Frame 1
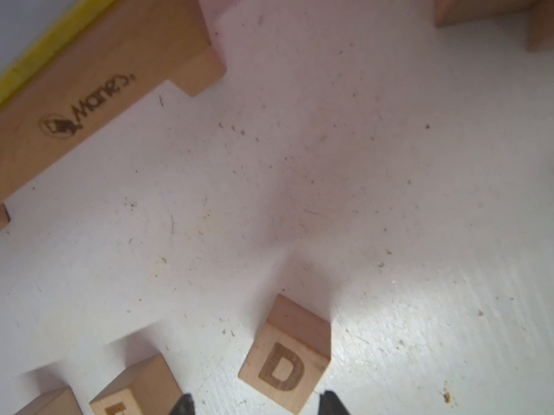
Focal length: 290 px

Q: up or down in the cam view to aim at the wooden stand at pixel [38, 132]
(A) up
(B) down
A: (A)
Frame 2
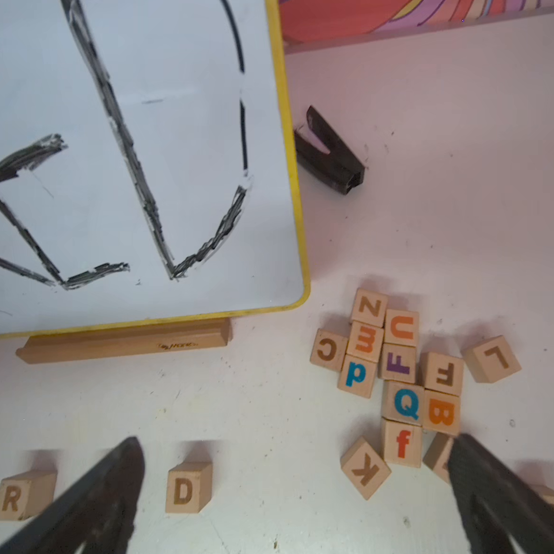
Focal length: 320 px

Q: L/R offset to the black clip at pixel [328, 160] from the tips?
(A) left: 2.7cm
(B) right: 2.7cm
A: (B)
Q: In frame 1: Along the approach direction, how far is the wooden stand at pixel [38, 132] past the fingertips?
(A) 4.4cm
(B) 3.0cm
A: (A)
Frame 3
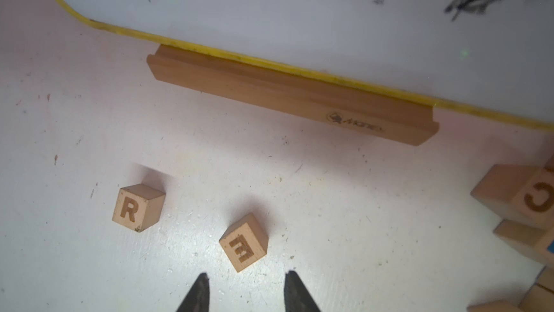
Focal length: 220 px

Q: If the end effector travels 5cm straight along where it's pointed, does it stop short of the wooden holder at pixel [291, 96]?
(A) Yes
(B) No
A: (A)
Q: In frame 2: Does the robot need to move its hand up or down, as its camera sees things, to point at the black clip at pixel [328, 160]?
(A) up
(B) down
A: (A)
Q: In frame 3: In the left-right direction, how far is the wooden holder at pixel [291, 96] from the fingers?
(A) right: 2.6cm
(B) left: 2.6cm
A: (A)
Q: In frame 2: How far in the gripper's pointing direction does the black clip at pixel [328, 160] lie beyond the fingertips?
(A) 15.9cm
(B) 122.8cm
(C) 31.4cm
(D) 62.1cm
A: (C)
